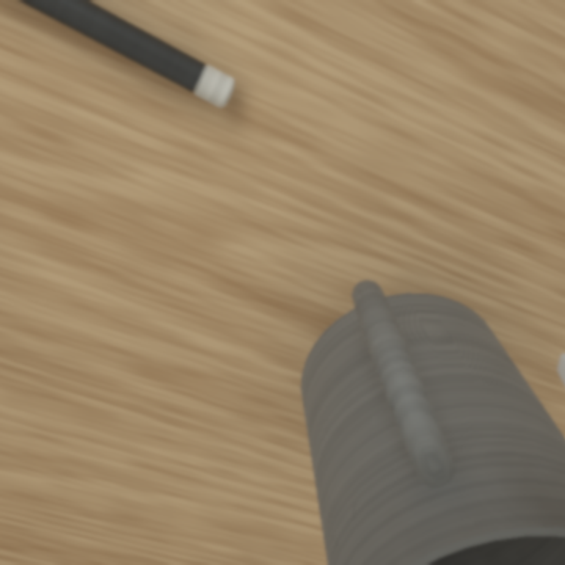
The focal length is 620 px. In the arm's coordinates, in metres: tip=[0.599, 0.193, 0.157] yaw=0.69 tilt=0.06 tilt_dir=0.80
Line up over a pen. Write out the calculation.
Pen: at (138, 47)
Going straight down, the gripper lands at: (252, 148)
Error right in the picture ≈ -0.034 m
Error up in the picture ≈ 0.034 m
Picture right, in the arm's axes = (cos(yaw), sin(yaw)) = (cos(0.69), sin(0.69)) = (0.771, 0.637)
Picture up, in the arm's axes = (-sin(yaw), cos(yaw)) = (-0.637, 0.771)
Move = error right * picture right + error up * picture up = -0.034 * (0.771, 0.637) + 0.034 * (-0.637, 0.771) = (-0.048, 0.005) m
Goal = tip + move = (0.599, 0.193) + (-0.048, 0.005) = (0.551, 0.198) m
Distance to move = sqrt((-0.048)^2 + 0.005^2) = 0.048 m
Lined up before moving (within 0.02 m)? 0.048 >= 0.02, so no
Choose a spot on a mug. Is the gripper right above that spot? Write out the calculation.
Mug: at (482, 432)
Going straight down, the gripper lands at: (252, 148)
Error right in the picture ≈ 0.061 m
Error up in the picture ≈ -0.060 m
Picture right, in the arm's axes = (cos(yaw), sin(yaw)) = (cos(0.69), sin(0.69)) = (0.771, 0.637)
Picture up, in the arm's axes = (-sin(yaw), cos(yaw)) = (-0.637, 0.771)
Move = error right * picture right + error up * picture up = 0.061 * (0.771, 0.637) + (-0.060) * (-0.637, 0.771) = (0.085, -0.007) m
Goal = tip + move = (0.599, 0.193) + (0.085, -0.007) = (0.684, 0.186) m
Distance to move = sqrt(0.085^2 + (-0.007)^2) = 0.085 m
Lined up (within 0.02 m)? 0.085 >= 0.02, so no
